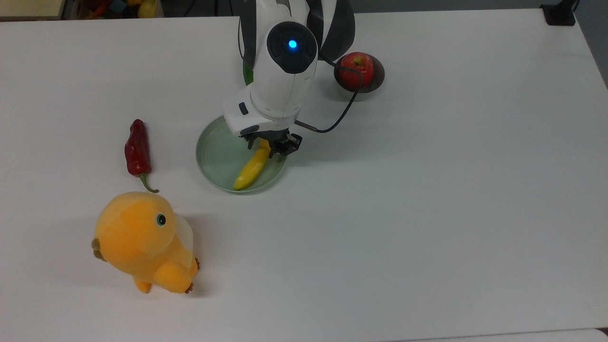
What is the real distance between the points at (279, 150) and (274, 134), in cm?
11.1
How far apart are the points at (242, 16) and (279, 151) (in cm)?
29.7
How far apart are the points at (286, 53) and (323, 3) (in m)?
0.135
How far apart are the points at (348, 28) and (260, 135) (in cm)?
23.3
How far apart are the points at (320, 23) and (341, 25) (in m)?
0.032
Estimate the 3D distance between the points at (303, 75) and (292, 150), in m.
0.258
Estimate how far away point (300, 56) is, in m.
0.561
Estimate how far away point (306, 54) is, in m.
0.564
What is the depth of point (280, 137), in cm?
75.9
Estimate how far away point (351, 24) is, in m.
0.649
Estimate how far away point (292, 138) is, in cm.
80.0
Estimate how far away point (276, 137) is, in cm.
75.2
